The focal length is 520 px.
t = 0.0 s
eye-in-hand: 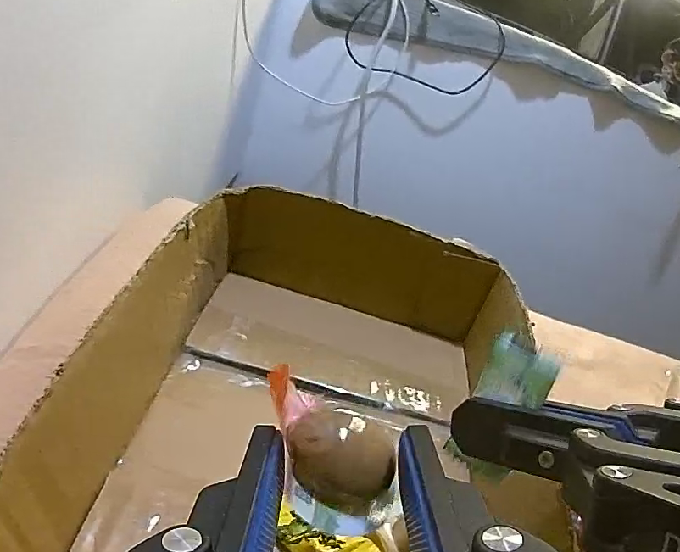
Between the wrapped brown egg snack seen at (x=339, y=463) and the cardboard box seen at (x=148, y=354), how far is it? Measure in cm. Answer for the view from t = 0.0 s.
13.0
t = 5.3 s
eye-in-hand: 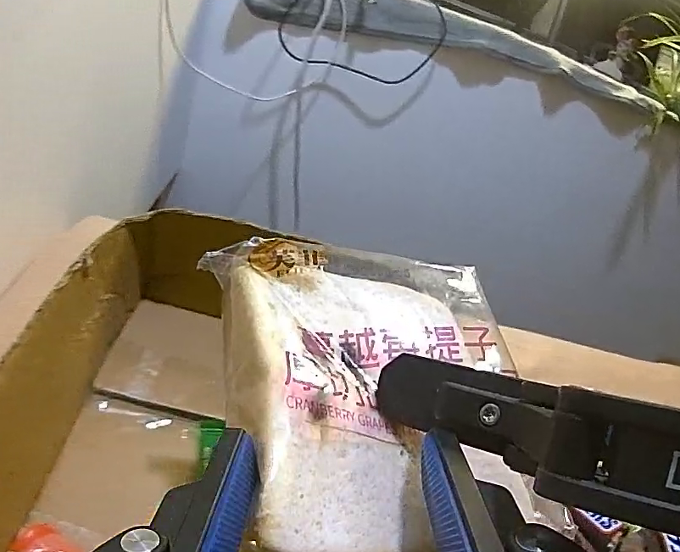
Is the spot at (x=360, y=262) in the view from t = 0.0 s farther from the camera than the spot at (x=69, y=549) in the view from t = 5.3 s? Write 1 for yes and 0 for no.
1
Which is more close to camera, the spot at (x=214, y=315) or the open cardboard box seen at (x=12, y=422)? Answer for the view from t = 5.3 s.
open cardboard box seen at (x=12, y=422)
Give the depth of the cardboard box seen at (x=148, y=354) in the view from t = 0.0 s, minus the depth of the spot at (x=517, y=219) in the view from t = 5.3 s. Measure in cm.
-54.7
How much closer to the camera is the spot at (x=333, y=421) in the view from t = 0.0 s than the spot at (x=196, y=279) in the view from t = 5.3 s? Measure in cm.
17.4
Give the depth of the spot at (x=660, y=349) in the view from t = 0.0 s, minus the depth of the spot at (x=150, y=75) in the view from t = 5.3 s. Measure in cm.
36.0
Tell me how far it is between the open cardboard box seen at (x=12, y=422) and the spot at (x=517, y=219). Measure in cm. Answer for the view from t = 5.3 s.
72.8
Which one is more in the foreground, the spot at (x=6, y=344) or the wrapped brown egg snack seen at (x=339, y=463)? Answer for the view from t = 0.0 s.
wrapped brown egg snack seen at (x=339, y=463)
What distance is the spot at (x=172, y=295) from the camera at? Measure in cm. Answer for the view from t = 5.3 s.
29.0
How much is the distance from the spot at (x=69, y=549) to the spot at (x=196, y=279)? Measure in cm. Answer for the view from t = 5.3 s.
16.9
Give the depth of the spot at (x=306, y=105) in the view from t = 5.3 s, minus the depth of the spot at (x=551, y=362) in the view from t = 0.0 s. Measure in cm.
53.2
